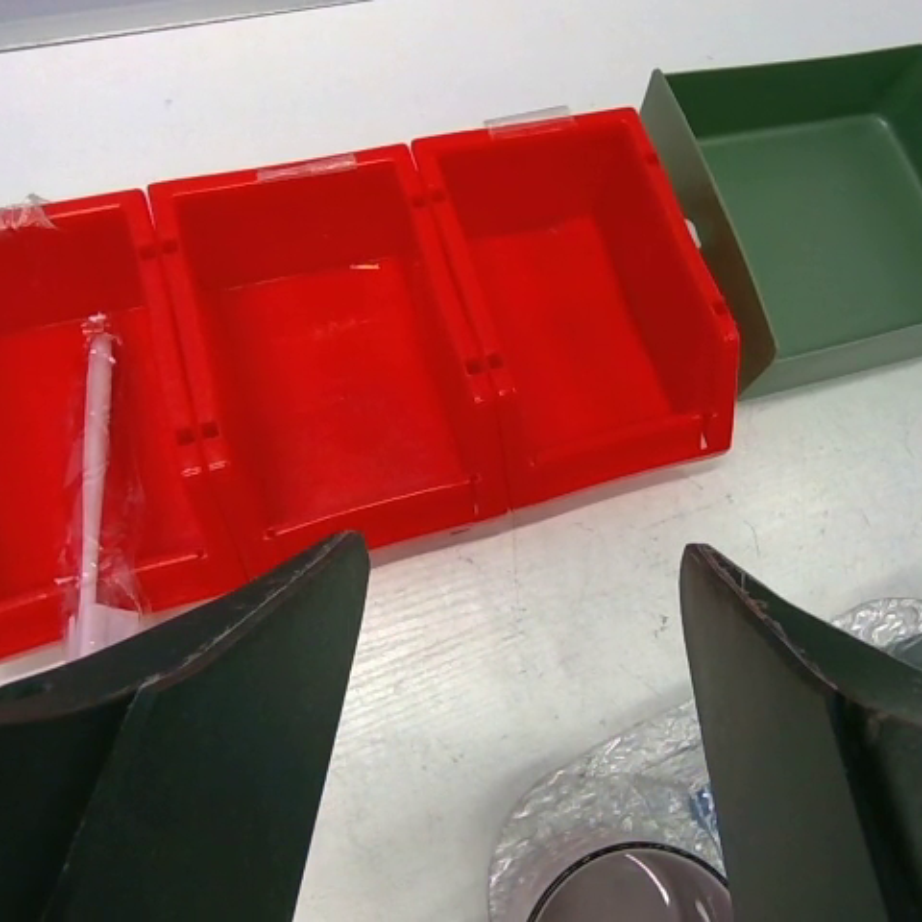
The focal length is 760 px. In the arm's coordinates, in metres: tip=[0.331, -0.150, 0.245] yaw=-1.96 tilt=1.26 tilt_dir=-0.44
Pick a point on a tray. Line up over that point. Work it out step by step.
Tray: pixel (588, 807)
Where the gripper would land: (462, 674)
Gap right in the image ≈ 0.061 m
Gap up in the image ≈ -0.059 m
Image right, in the arm's axes = (cos(yaw), sin(yaw)) = (cos(-1.96), sin(-1.96)) = (-0.379, -0.925)
Image up, in the arm's axes = (-sin(yaw), cos(yaw)) = (0.925, -0.379)
Move = gap right × image right + gap up × image up = 0.061 × (-0.379, -0.925) + (-0.059) × (0.925, -0.379) = (-0.078, -0.034) m
New position = tip + move = (0.331, -0.150) + (-0.078, -0.034) = (0.253, -0.184) m
Distance to move = √((-0.078)² + (-0.034)²) = 0.085 m
Lined up already (within 0.02 m)? 0.085 ≥ 0.02, so no
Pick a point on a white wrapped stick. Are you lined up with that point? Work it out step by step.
White wrapped stick: pixel (100, 471)
Where the gripper would land: (462, 674)
Gap right in the image ≈ -0.168 m
Gap up in the image ≈ 0.079 m
Image right, in the arm's axes = (cos(yaw), sin(yaw)) = (cos(-1.96), sin(-1.96)) = (-0.379, -0.925)
Image up, in the arm's axes = (-sin(yaw), cos(yaw)) = (0.925, -0.379)
Move = gap right × image right + gap up × image up = -0.168 × (-0.379, -0.925) + 0.079 × (0.925, -0.379) = (0.137, 0.125) m
New position = tip + move = (0.331, -0.150) + (0.137, 0.125) = (0.468, -0.025) m
Distance to move = √(0.137² + 0.125²) = 0.185 m
Lined up (within 0.02 m)? 0.185 ≥ 0.02, so no
